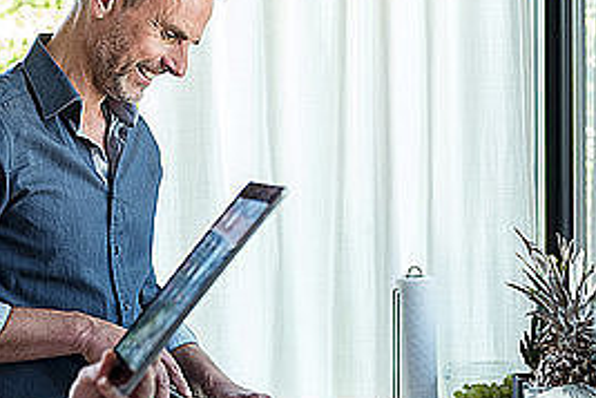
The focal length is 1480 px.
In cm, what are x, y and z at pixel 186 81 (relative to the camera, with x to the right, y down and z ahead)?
(-20, -21, 269)

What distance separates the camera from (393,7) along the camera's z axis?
269 cm

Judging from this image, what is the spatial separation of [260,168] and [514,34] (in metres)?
0.51

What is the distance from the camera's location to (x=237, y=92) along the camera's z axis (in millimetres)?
2698

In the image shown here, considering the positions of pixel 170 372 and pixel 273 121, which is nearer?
pixel 170 372

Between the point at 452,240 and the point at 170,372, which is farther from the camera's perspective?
the point at 452,240

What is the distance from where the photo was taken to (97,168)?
73.3 inches

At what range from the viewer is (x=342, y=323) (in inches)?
106

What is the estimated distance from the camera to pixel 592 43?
239 centimetres

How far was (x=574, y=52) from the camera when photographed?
251cm

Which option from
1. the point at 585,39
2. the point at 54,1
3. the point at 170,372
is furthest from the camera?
the point at 54,1

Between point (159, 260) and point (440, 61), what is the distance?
0.62m

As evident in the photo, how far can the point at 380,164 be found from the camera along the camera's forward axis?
269 cm

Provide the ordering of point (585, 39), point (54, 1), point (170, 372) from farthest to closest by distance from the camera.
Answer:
1. point (54, 1)
2. point (585, 39)
3. point (170, 372)

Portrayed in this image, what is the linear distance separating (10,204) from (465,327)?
44.6 inches

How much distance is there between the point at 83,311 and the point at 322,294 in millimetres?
939

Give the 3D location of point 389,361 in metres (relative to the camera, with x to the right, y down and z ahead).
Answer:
(0.17, 0.29, 2.69)

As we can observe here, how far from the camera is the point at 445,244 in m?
2.68

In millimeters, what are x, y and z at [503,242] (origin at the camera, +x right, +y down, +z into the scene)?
(367, 78, 2676)

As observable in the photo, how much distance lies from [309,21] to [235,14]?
0.13 metres

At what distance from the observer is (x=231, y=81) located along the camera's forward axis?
106 inches

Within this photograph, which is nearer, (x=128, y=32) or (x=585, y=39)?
(x=128, y=32)

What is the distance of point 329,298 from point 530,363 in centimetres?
74
